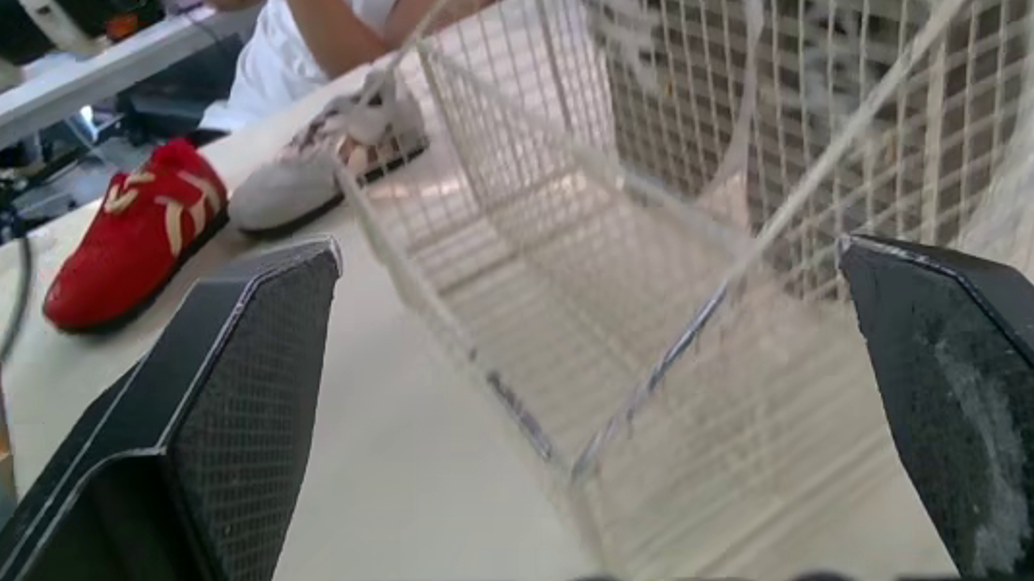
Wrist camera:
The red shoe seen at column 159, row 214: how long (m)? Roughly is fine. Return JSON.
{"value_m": 0.15}
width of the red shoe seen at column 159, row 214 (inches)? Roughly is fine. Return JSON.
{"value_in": 3}
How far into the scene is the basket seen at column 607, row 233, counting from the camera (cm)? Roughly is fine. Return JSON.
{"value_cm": 45}
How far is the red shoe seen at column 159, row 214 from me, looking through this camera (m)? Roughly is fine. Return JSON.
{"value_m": 0.52}
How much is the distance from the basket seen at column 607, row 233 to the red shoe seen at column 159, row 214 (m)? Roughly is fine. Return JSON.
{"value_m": 0.31}
